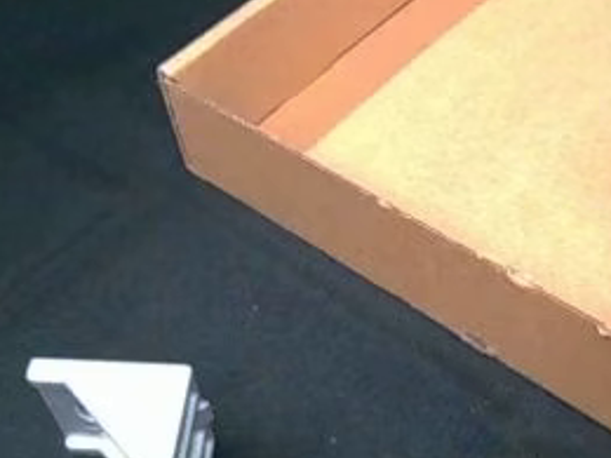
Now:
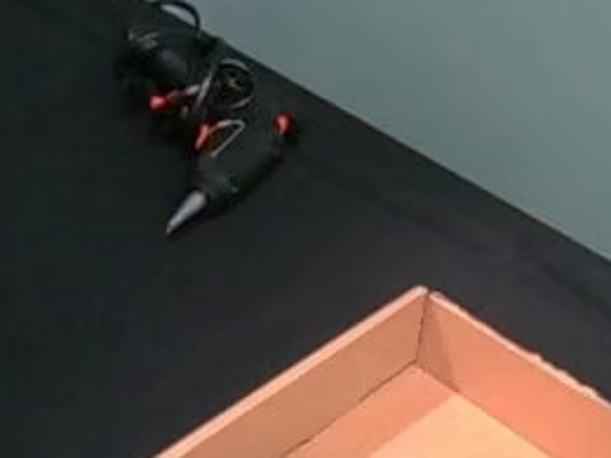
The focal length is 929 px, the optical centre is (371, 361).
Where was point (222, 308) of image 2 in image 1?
out of view
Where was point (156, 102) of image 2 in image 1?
out of view
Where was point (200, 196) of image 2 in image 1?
out of view
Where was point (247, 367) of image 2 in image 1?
out of view
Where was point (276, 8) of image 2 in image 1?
out of view
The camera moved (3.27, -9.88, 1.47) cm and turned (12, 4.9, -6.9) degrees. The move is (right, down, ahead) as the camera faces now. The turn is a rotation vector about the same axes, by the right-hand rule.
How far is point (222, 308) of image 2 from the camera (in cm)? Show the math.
Same point in image 1: out of view, so can't triangulate
Depth by eye ≈ 41.8 cm
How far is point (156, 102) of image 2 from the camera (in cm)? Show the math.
Same point in image 1: out of view, so can't triangulate
Depth by eye ≈ 48.6 cm
